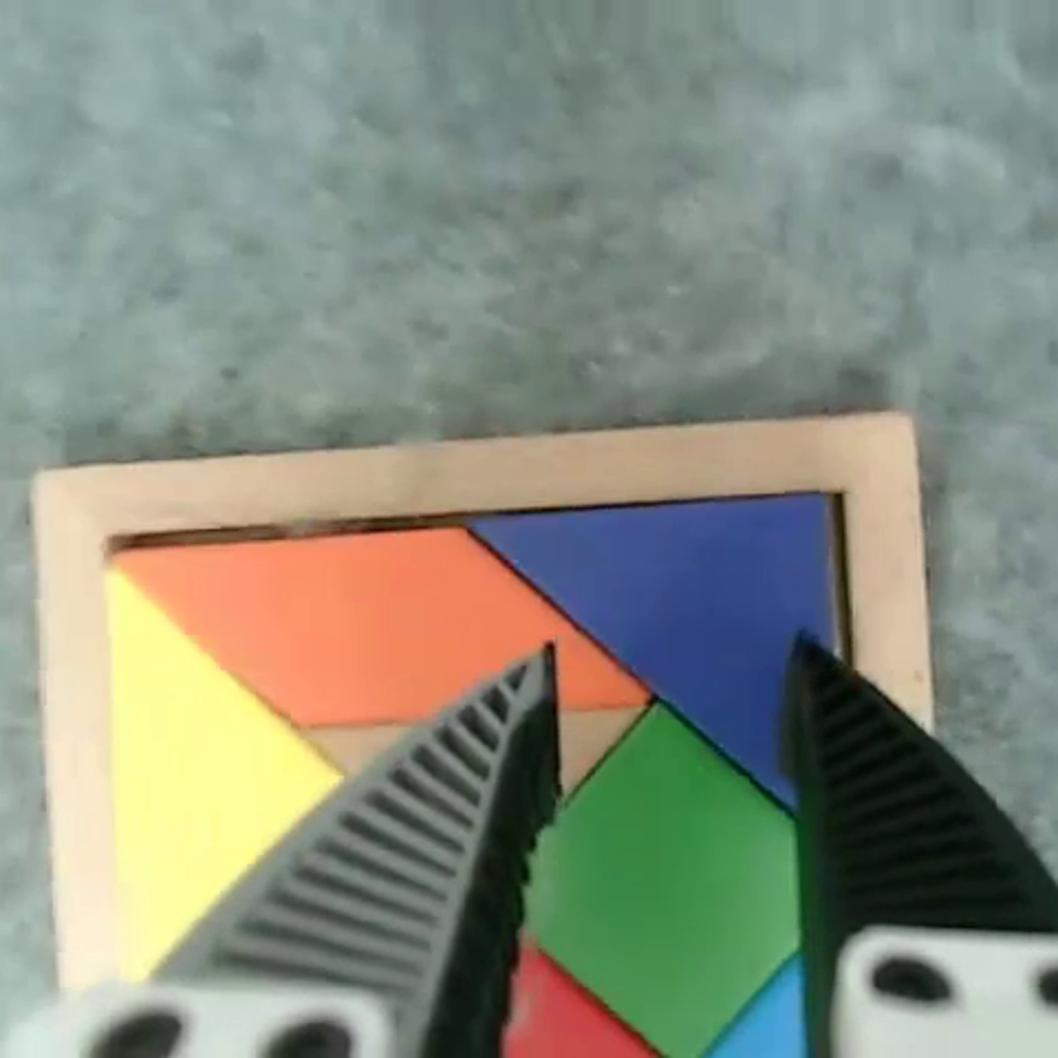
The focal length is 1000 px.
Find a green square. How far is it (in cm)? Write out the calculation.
Location: (666, 849)
Opposite edges: (584, 987), (759, 789)
Size in the image = √((759 − 584)² + (987 − 789)²) = 264 px
Actual size ≈ 3.5 cm
Distance from the camera = focal length × actual size ÷ size in the image = 1000 × 3.5 ÷ 264 = 13.3 cm
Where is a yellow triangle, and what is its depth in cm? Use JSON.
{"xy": [184, 796], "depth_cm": 13.5}
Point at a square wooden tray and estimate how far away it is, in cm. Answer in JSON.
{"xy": [481, 457], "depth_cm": 13.6}
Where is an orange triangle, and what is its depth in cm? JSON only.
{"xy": [349, 618], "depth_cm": 13.4}
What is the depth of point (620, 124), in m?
0.141
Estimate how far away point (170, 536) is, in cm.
13.7
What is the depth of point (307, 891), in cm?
8.5
